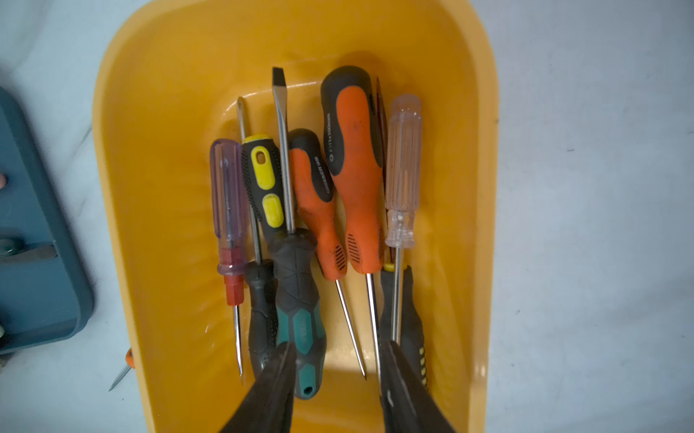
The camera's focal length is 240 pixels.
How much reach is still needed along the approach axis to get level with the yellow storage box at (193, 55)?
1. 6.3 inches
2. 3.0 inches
2.
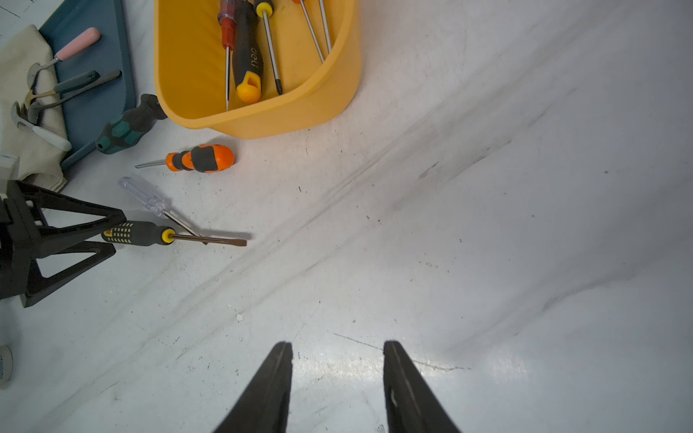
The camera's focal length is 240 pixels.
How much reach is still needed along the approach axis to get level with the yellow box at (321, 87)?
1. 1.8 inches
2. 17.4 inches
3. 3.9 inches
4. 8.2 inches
3.
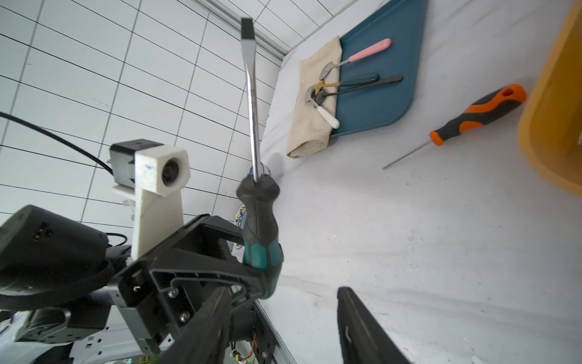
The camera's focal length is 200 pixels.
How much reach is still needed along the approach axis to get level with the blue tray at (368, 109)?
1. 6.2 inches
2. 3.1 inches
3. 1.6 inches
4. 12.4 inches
4.
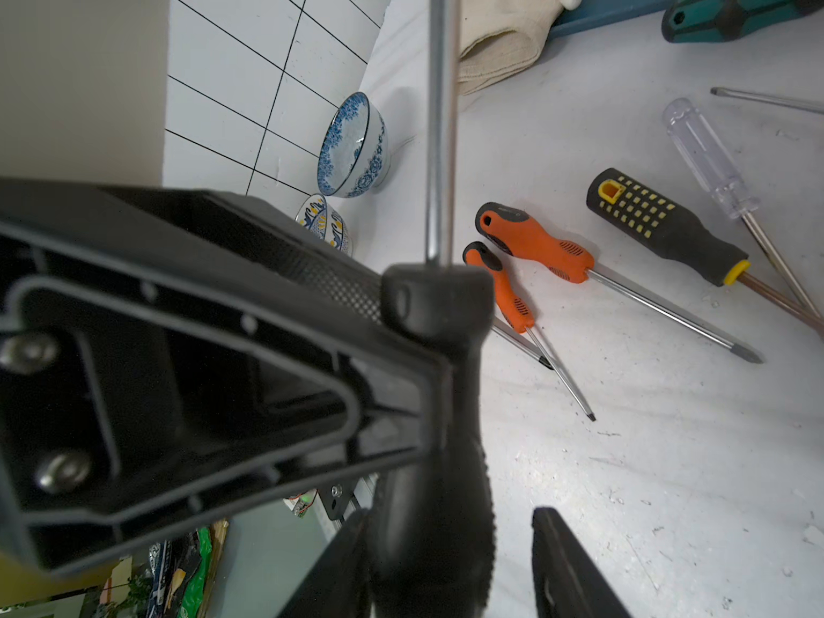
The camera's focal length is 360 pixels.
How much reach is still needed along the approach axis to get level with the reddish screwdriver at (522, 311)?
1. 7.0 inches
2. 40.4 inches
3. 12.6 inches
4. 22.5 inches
1.
